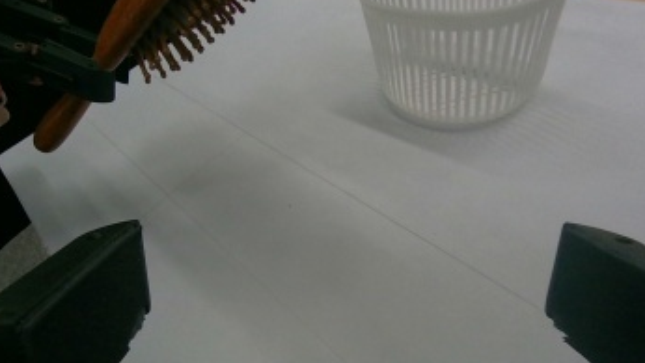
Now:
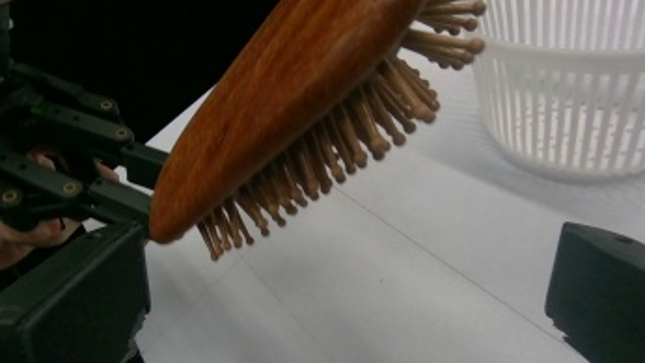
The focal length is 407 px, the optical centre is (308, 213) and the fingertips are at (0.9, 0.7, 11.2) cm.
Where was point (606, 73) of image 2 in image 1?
[466, 30]
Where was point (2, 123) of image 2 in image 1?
out of view
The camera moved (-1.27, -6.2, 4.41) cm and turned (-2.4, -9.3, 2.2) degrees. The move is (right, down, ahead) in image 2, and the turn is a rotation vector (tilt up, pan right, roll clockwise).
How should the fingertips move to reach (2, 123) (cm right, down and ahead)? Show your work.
Match in image 1: out of view, so can't triangulate
Estimated depth ≈ 18.5 cm
Right of the camera ≈ -14.1 cm
Down from the camera ≈ -4.1 cm
Offset = (right, down, depth) − fingertips = (-14.1, -4.1, 18.5) − (0.9, 0.7, 11.2) = (-15.0, -4.8, 7.3) cm
Would closing now pinch that exact spot? no
